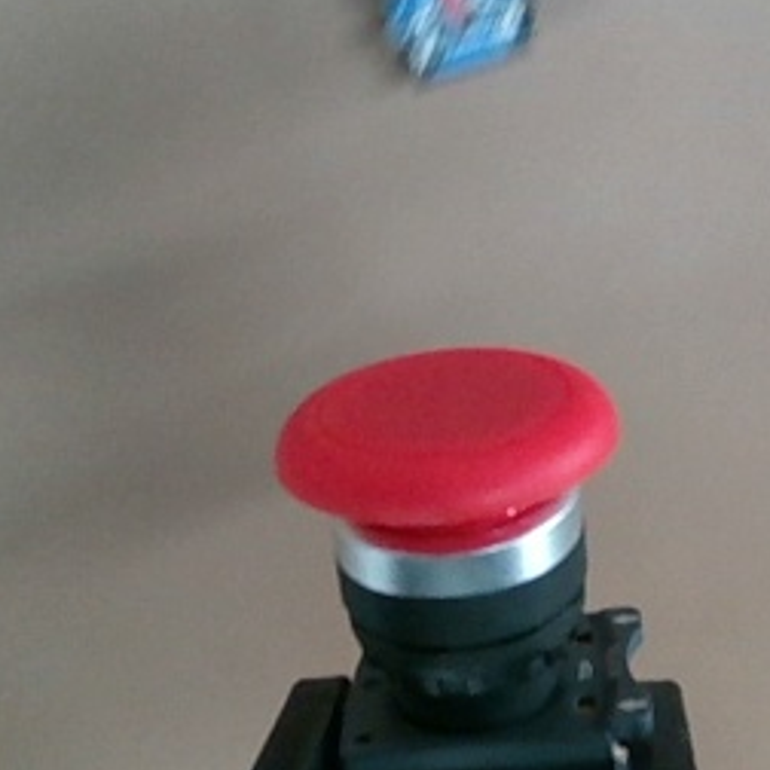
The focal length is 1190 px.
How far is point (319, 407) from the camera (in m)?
0.14
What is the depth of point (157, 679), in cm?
39.1
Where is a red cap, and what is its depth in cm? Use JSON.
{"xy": [438, 450], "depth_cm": 13.1}
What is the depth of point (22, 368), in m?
0.34
